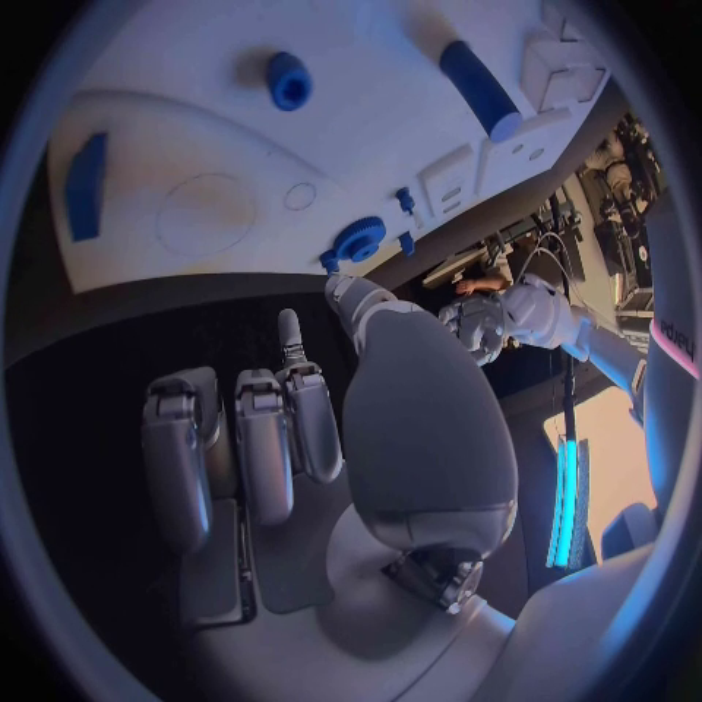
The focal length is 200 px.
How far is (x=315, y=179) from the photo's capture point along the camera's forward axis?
11.0cm

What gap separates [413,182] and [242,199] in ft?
0.484

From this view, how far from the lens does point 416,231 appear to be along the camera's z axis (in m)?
0.272

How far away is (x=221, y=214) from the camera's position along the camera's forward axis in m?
0.097

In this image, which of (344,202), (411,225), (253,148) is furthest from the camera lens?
(411,225)

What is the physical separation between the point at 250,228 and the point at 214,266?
0.046 metres

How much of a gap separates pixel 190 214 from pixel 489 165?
0.257m

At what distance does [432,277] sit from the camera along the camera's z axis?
61.65 inches

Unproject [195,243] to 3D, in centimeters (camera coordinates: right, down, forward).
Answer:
(-10.3, -5.9, 10.3)

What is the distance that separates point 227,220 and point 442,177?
0.181 meters

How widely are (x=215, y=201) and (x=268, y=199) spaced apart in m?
0.035

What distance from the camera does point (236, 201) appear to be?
0.095m

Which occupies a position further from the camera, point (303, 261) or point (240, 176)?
point (303, 261)

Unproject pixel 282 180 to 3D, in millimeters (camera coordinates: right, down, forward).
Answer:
(-39, -84, 100)

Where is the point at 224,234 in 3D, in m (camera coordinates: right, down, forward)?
(-0.086, -0.066, 0.113)

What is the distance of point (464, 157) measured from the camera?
12.1 cm

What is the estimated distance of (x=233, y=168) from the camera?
7.4 centimetres

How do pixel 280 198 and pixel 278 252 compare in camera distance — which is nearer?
pixel 280 198

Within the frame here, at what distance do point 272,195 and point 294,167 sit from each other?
0.022 m

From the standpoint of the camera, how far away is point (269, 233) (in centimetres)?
14.0

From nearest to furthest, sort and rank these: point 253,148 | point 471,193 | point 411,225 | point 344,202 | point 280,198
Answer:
point 253,148 < point 280,198 < point 344,202 < point 471,193 < point 411,225

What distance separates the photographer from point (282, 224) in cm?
13.9

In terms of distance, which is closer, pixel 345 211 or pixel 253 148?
pixel 253 148
